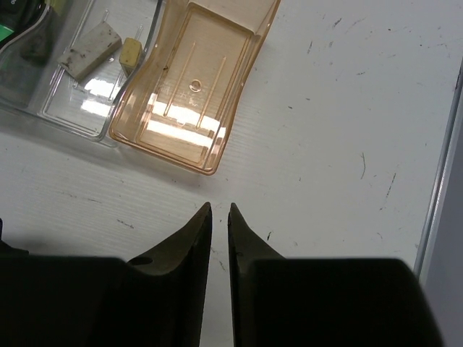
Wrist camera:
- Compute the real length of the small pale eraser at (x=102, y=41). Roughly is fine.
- 0.06 m
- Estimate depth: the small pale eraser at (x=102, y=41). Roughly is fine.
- 0.25 m
